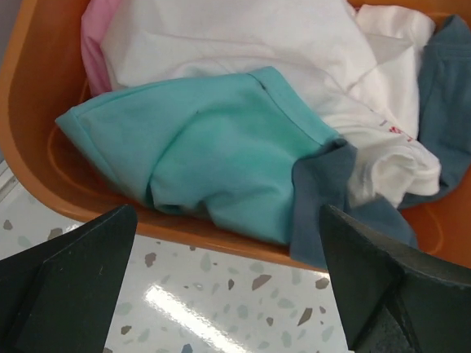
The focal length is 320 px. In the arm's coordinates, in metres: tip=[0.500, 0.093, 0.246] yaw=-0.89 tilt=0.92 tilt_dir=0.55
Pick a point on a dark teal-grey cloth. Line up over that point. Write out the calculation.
Dark teal-grey cloth: at (459, 79)
Going straight down, the gripper lands at: (214, 203)
Offset right in the picture ≈ 0.210 m
Offset up in the picture ≈ 0.103 m
Picture right, in the arm's axes = (cos(yaw), sin(yaw)) = (cos(-0.89), sin(-0.89)) = (0.629, -0.777)
Picture up, in the arm's axes = (-sin(yaw), cos(yaw)) = (0.777, 0.629)
Move = offset right × picture right + offset up × picture up = 0.210 × (0.629, -0.777) + 0.103 × (0.777, 0.629) = (0.212, -0.098) m
Goal = tip + move = (0.500, 0.093) + (0.212, -0.098) = (0.712, -0.005) m
Distance to move = √(0.212² + (-0.098)²) = 0.234 m
Already lined up (within 0.02 m)? 0.234 ≥ 0.02, so no
